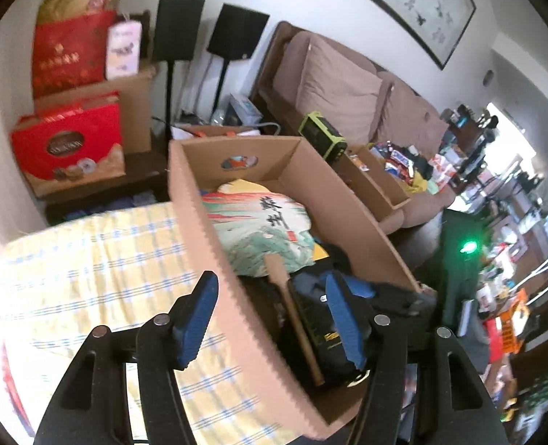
Is the painted hand fan seen at (262, 221) or the brown cardboard box seen at (215, 238) the nearer one?
brown cardboard box

How far does the camera sit from the point at (422, 195) (centimeters)?
116.4

I'd like to know which is nearer the camera: the point at (82, 180) or the brown sofa seen at (346, 85).
point at (82, 180)

If you measured from the camera, would the point at (203, 262) or the point at (192, 255) be closer?
point at (203, 262)

How far is the yellow checked cloth seen at (84, 275) away from the point at (374, 123) (centimeters)?
143.6

Looking at this photo, is the yellow checked cloth seen at (84, 275) or the point at (445, 315) farther from where the picture was taken?
yellow checked cloth seen at (84, 275)

